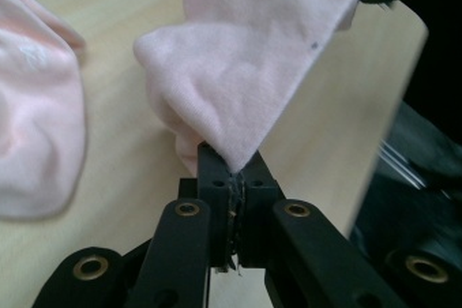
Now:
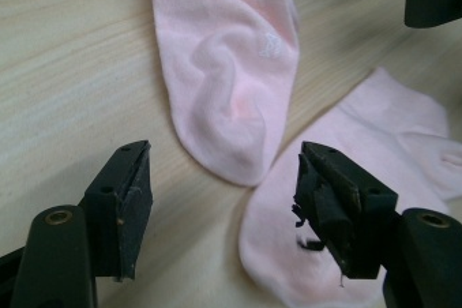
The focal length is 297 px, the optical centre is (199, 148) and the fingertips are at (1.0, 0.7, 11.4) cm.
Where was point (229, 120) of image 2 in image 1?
[1, 155]
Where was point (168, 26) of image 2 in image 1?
out of view
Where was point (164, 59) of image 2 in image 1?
out of view
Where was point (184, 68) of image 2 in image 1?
out of view
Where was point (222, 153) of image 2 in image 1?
out of view
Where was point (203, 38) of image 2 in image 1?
out of view
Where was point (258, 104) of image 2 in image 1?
[41, 124]
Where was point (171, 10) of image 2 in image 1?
out of view
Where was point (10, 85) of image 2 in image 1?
out of view
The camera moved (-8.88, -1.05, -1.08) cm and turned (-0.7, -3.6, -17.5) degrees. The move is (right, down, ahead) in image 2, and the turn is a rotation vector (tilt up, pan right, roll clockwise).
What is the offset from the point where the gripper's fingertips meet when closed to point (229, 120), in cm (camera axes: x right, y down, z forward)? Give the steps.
In image 1: (1, 155)
Lens distortion: small
With the camera's turn undone = (1, 155) rotated by (0.7, 3.6, 17.5) degrees = (34, 96)
Disparity in x = 34 - 229 = -195 px
Pixels from centre = 34 - 199 = -165 px
Depth = (focal length * move right - pixels from centre * move ahead) / disparity = (297 * (-8.88) - (-165) * (-1.08)) / (-195) = (-2637.36 - 178.2) / (-195) = -2815.56 / (-195) = 14.4 cm
Right of the camera = (x - centre x) * depth / focal length = (229 - 199) * 14.4 / 297 = 1.5 cm
Down from the camera = (y - centre y) * depth / focal length = (120 - 148) * 14.4 / 297 = -1.4 cm
Offset = (right, down, depth) - fingertips = (1.5, -1.4, 14.4) - (1.0, 0.7, 11.4) = (0.5, -2.1, 3.0) cm
Would closing now pinch that exact spot? no
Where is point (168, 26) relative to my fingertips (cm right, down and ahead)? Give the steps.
In image 1: out of view, so can't triangulate
Estimated depth: about 14.1 cm
Right of the camera = (x - centre x) * depth / focal length = (168 - 199) * 14.1 / 297 = -1.5 cm
Down from the camera = (y - centre y) * depth / focal length = (26 - 148) * 14.1 / 297 = -5.8 cm
Offset = (right, down, depth) - fingertips = (-1.5, -5.8, 14.1) - (1.0, 0.7, 11.4) = (-2.5, -6.5, 2.7) cm
Would closing now pinch that exact spot? no
